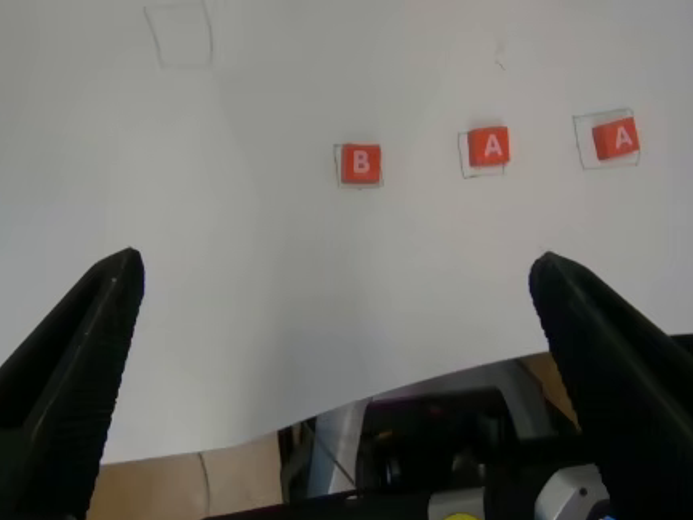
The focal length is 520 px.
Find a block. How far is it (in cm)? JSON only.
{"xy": [616, 143], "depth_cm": 44.5}
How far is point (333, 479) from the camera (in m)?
0.920
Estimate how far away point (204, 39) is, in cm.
42.1
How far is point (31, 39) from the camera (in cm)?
41.0
